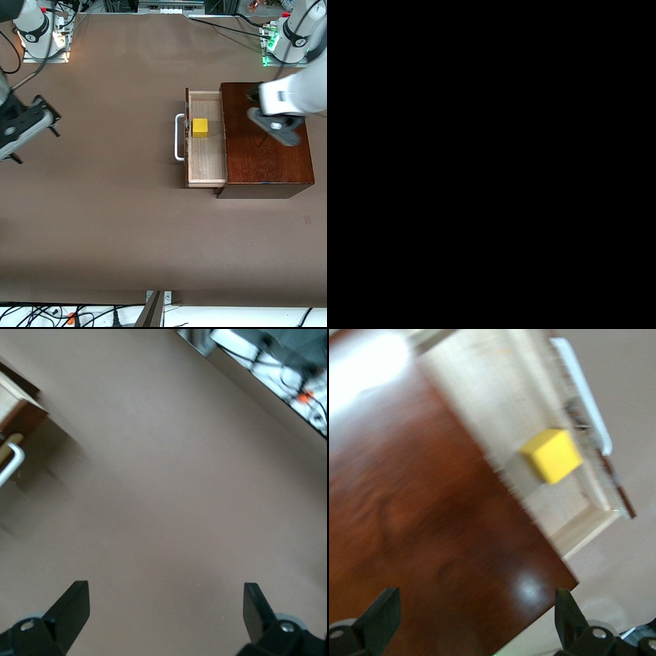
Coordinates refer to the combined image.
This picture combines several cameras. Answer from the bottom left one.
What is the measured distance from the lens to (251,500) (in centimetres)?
59.7

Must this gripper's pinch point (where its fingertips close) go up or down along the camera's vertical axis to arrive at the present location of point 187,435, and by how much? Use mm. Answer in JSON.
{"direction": "up", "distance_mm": 194}

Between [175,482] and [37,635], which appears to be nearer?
[37,635]

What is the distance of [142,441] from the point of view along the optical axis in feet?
2.04

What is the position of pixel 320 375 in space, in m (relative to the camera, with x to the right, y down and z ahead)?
(0.349, -0.263, 0.557)

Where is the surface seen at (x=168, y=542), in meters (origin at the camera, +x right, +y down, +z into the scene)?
(0.013, 0.115, 0.616)

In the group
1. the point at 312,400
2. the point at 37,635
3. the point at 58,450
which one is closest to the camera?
the point at 37,635

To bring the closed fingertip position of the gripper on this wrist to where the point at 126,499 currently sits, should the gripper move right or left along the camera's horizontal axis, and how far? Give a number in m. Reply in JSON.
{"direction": "left", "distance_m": 0.089}

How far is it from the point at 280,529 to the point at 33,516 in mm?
582

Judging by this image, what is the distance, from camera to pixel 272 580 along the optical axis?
23.28 inches

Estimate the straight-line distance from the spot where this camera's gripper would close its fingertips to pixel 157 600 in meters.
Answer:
0.49

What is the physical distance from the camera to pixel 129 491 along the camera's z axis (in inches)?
24.65

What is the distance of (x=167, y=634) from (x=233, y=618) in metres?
0.16

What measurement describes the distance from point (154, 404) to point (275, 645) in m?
0.59

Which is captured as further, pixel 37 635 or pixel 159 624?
pixel 159 624

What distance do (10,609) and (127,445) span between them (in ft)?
1.57

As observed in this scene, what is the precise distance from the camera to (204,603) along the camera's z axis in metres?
0.61

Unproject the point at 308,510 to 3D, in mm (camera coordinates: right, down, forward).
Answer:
(336, 40, 583)

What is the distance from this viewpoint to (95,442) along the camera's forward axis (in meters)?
0.63

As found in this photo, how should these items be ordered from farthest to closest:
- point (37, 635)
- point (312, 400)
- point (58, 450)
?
1. point (58, 450)
2. point (312, 400)
3. point (37, 635)

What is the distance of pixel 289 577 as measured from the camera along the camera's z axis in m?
0.59

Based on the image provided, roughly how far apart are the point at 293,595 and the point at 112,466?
0.52 metres

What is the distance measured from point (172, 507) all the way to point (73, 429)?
0.978ft

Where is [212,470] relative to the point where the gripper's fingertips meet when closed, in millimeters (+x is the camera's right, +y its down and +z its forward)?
(110, -110, 442)

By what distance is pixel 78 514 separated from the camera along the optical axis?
2.093 ft

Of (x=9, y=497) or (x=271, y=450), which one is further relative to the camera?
(x=9, y=497)

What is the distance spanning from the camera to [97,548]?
0.63 m
